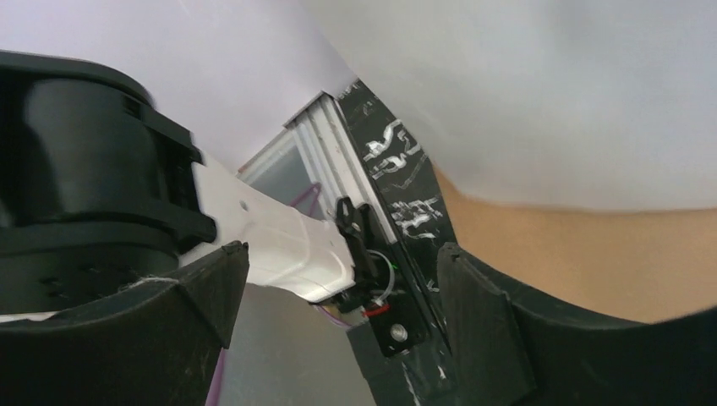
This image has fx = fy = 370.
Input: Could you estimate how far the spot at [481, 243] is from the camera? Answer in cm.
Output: 41.9cm
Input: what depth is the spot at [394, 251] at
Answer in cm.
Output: 48.1cm
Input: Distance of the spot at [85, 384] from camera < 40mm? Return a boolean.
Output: false
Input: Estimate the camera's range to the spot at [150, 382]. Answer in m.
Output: 0.079m
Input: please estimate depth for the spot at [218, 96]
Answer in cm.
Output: 52.6cm
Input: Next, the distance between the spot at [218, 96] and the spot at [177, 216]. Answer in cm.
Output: 42.8cm
